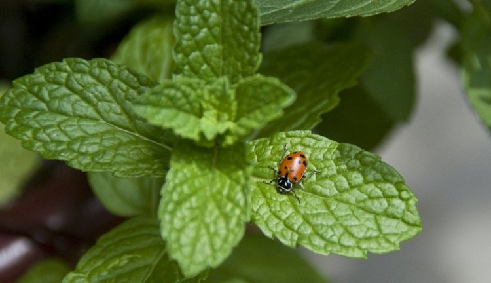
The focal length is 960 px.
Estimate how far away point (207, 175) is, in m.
0.132
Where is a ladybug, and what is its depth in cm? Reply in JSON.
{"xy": [291, 171], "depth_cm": 13.4}
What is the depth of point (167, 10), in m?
0.174
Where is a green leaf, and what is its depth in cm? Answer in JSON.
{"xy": [332, 199], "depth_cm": 13.5}
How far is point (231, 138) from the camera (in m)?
0.133
